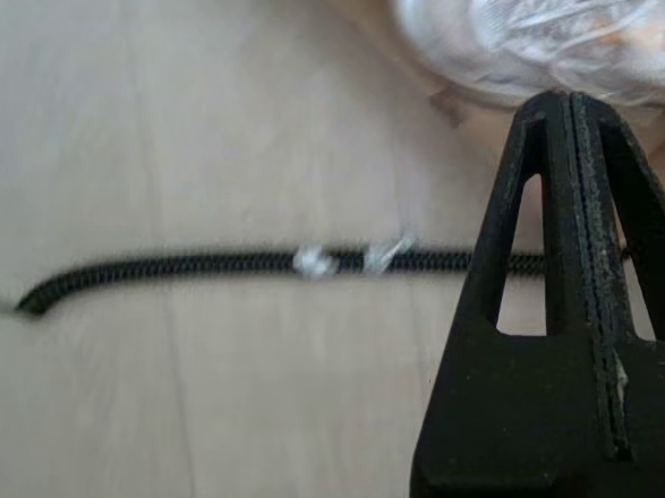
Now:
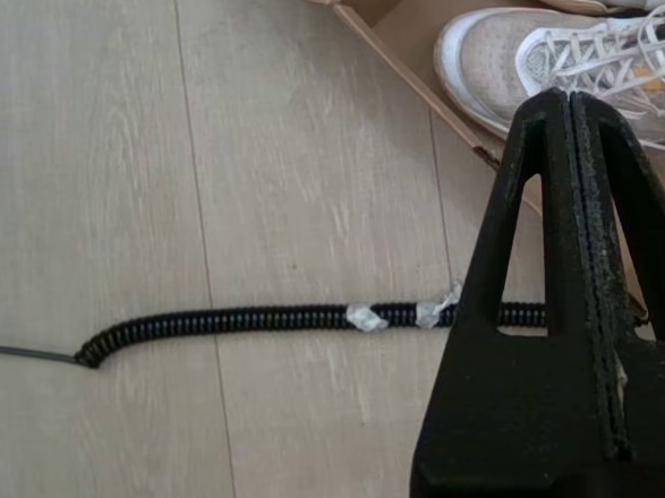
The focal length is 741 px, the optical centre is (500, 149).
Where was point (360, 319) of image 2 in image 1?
[308, 266]
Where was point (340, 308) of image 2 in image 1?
[290, 255]
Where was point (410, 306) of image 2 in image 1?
[360, 252]
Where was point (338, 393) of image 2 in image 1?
[289, 338]
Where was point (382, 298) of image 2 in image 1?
[331, 244]
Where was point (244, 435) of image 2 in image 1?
[194, 380]
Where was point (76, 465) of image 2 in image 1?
[19, 411]
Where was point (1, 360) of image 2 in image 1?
out of view
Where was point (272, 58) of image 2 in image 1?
[222, 0]
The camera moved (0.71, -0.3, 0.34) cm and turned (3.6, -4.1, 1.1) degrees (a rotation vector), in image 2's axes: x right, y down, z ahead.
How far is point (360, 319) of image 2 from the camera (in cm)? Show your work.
Same point in image 1: (308, 266)
Lens distortion: small
Corrected for the turn = (308, 266) rotated by (-3.6, 4.1, -1.1) degrees = (364, 315)
Disparity in x = 364 − 360 = 4 px, too small to triangulate
Depth by eye ≈ 62.0 cm
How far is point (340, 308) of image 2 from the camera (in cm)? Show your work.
Same point in image 1: (290, 255)
Lens distortion: small
Corrected for the turn = (290, 255) rotated by (-3.6, 4.1, -1.1) degrees = (347, 304)
Disparity in x = 347 − 340 = 7 px, too small to triangulate
Depth by eye ≈ 62.2 cm
